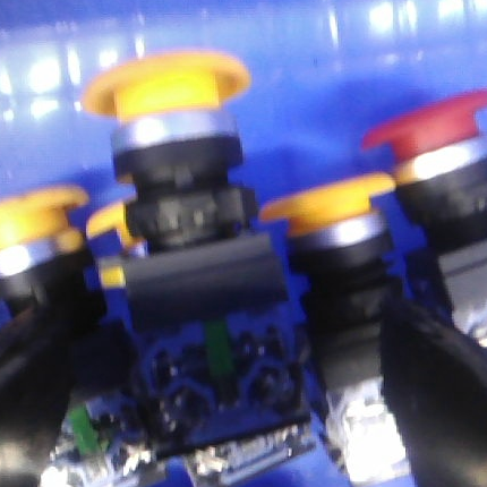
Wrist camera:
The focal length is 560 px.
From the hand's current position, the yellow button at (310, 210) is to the right.
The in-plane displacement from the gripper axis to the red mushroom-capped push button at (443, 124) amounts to 6 centimeters right and 4 centimeters up.
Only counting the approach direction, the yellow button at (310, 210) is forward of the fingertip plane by 4 centimeters.
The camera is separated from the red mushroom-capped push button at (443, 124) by 15 centimeters.
